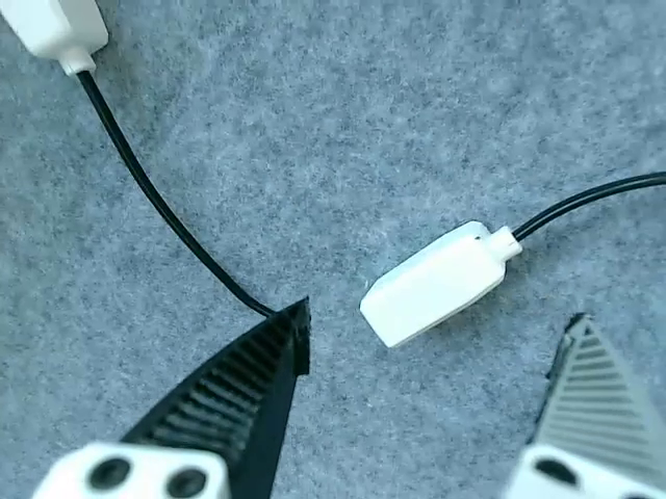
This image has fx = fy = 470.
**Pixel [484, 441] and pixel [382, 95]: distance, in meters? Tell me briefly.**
A straight line from pixel [484, 441] to pixel [382, 95] would be 0.151 meters long.

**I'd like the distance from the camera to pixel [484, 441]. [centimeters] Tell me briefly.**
The distance between the lens and pixel [484, 441] is 20.4 centimeters.

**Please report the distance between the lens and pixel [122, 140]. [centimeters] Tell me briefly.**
Pixel [122, 140] has a depth from the camera of 18.7 centimeters.

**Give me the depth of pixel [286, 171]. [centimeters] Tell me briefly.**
The distance between the lens and pixel [286, 171] is 18.8 centimeters.

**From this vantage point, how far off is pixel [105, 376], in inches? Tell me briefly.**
Pixel [105, 376] sits 10.4 inches from the camera.

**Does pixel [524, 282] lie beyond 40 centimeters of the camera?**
No.

